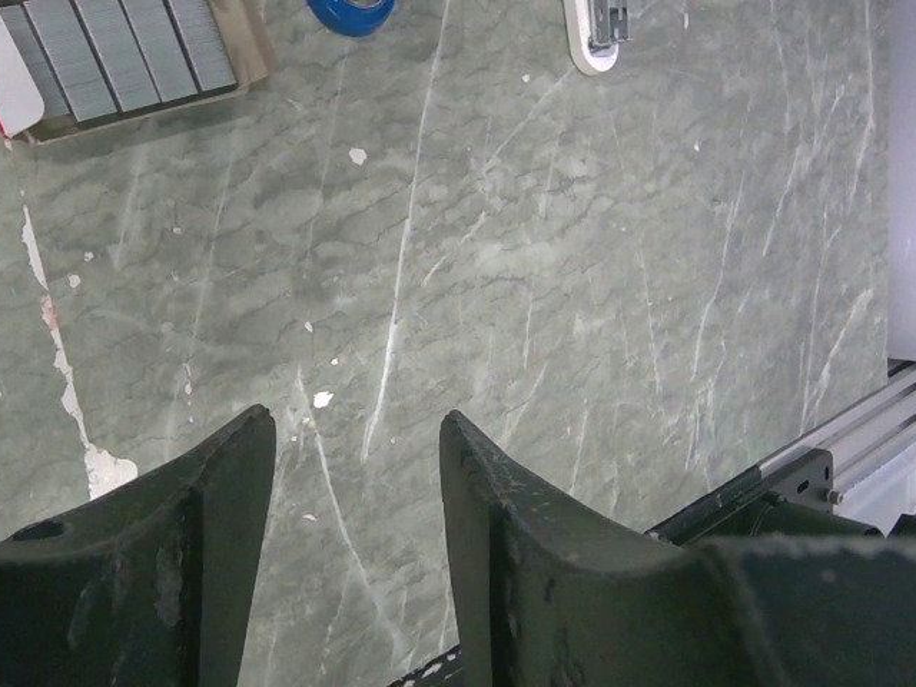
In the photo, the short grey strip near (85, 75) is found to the left of the gripper.
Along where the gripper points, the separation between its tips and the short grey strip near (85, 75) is 3.8 in.
